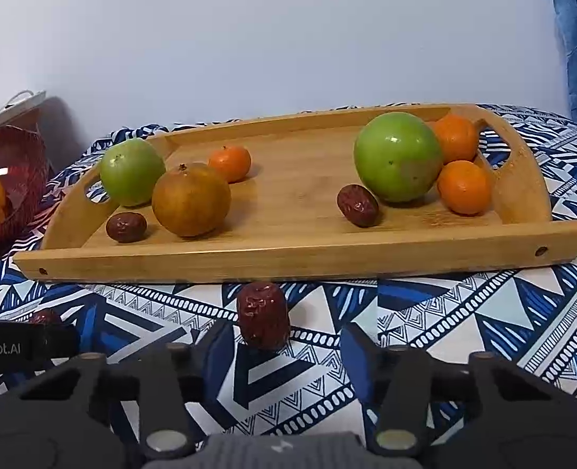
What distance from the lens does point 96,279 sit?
24.1cm

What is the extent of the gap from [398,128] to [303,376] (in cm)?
15.3

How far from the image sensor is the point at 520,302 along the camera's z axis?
0.576 ft

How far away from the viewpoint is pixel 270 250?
203 millimetres

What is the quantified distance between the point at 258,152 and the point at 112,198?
148 millimetres

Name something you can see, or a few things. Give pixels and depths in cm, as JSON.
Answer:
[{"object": "wooden tray", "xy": [298, 259], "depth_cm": 20.5}]

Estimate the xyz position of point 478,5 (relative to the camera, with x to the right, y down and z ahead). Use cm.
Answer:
(29.6, -35.5, 48.4)

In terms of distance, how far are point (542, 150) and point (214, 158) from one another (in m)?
0.32

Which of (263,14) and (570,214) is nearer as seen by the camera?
(570,214)

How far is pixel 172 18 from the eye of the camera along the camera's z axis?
1.843 feet

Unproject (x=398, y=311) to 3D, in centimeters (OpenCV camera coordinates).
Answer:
(5.4, 3.8, 18.7)

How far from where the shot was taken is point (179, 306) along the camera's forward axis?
0.22 metres

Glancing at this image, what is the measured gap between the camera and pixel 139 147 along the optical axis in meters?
0.30

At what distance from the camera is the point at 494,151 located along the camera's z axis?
0.33 m

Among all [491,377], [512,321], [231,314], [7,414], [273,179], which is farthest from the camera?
[273,179]

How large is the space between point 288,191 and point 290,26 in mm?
388

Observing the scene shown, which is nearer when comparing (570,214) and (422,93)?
(570,214)

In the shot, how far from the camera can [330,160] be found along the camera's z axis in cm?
33.6
